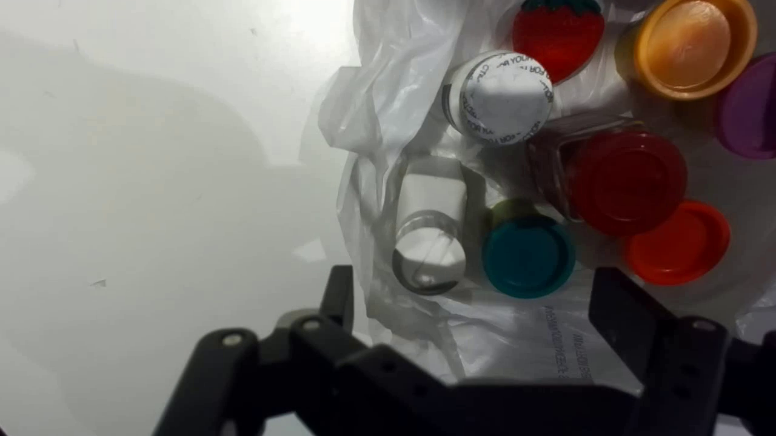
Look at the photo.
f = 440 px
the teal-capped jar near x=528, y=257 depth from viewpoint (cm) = 25.5
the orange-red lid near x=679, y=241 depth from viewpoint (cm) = 23.9
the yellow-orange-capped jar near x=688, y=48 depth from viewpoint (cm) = 21.2
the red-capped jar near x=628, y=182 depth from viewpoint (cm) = 18.0
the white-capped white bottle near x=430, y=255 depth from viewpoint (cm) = 20.6
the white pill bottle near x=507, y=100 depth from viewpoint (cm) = 19.7
